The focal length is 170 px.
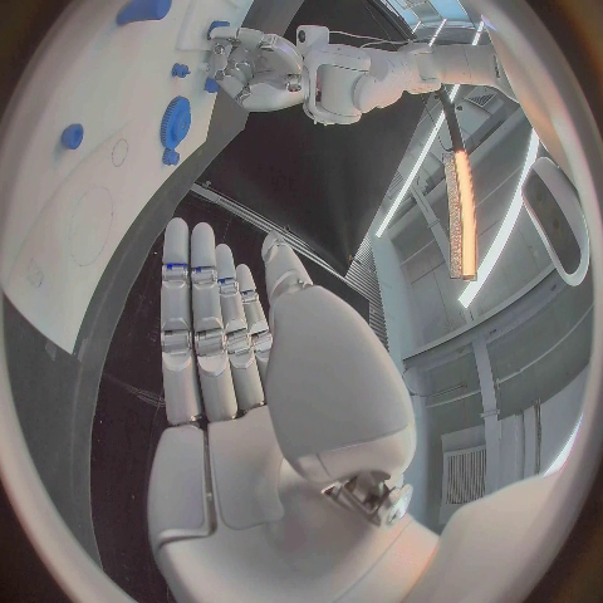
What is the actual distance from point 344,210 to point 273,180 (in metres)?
0.578

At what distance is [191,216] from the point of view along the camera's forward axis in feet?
2.383

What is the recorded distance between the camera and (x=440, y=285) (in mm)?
2120

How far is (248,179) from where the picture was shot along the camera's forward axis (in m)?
0.965

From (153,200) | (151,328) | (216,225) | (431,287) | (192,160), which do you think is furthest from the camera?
(431,287)

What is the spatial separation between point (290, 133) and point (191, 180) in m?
0.845

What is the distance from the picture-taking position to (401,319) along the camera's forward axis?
1935mm

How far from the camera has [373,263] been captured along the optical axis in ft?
6.501

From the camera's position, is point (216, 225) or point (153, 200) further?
point (216, 225)

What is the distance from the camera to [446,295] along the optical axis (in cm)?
200.2

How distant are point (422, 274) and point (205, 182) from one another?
3.141 metres

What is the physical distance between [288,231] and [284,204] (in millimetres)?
171

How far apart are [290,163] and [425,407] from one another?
2.564 m

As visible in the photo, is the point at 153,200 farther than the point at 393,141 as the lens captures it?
No

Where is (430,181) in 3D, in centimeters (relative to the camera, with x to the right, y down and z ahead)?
(257.3, -183.3, 233.5)

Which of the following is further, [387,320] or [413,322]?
[413,322]

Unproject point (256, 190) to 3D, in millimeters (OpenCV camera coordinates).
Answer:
(-257, -585, 1015)

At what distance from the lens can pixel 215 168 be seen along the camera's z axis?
34.59 inches

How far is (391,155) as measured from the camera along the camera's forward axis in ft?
3.373

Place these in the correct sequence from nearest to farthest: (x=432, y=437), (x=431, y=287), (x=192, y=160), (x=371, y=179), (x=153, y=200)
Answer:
(x=153, y=200) → (x=192, y=160) → (x=371, y=179) → (x=432, y=437) → (x=431, y=287)

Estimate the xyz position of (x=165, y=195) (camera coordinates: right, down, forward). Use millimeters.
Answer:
(-242, -157, 236)

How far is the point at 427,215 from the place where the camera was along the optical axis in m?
1.968

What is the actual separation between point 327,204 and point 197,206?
0.874 m
